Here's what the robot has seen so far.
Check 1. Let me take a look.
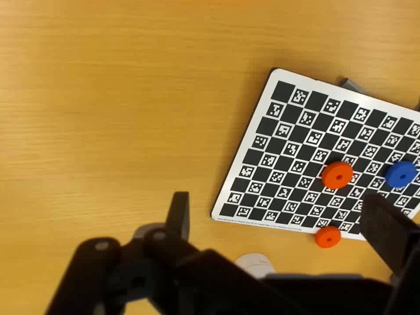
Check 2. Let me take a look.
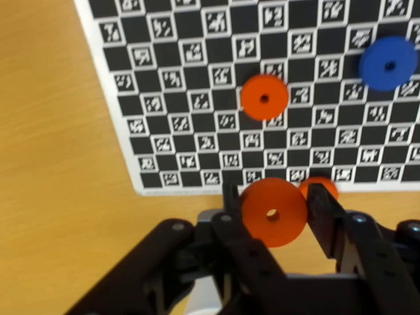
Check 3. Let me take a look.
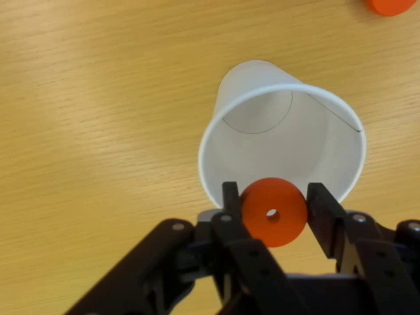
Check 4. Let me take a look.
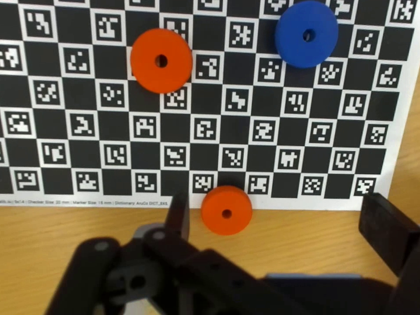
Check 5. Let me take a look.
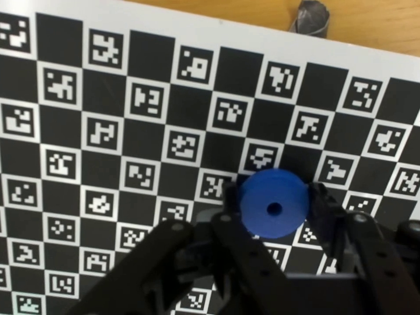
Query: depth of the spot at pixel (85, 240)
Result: The depth is 182 mm.
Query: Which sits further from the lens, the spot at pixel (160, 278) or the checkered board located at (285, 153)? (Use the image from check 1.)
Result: The checkered board located at (285, 153) is farther.
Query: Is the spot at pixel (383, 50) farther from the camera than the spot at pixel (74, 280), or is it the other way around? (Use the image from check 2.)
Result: The spot at pixel (74, 280), by depth.
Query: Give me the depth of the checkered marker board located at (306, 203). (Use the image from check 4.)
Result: Approximately 238 mm.
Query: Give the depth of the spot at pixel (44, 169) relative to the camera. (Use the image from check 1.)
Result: It's about 342 mm away.
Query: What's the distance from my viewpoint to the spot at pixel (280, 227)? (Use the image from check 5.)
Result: About 163 mm from the camera.
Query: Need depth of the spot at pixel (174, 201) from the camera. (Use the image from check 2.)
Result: 336 mm, roughly.
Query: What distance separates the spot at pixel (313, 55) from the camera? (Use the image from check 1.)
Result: 331 mm, roughly.
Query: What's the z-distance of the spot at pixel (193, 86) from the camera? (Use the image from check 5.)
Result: Close to 149 mm.
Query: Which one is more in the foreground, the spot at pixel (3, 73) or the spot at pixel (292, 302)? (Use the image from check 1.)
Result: The closer one is the spot at pixel (292, 302).
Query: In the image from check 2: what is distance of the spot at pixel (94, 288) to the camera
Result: About 89 mm from the camera.
